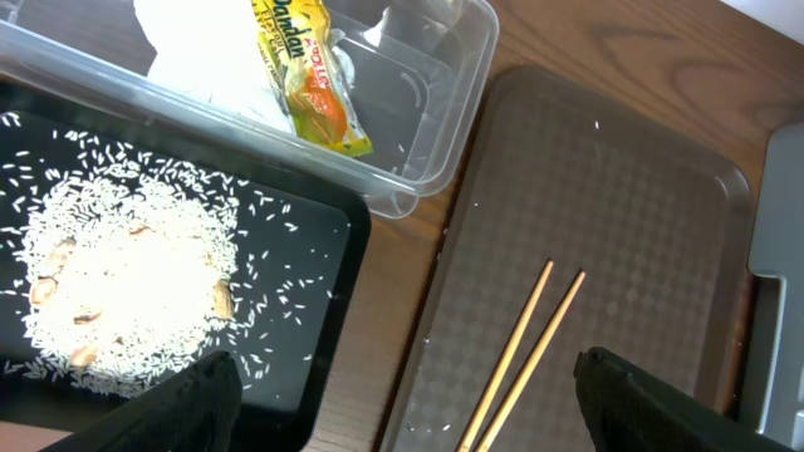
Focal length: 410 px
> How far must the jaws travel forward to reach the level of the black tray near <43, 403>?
11.3 cm.
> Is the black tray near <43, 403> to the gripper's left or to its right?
Left.
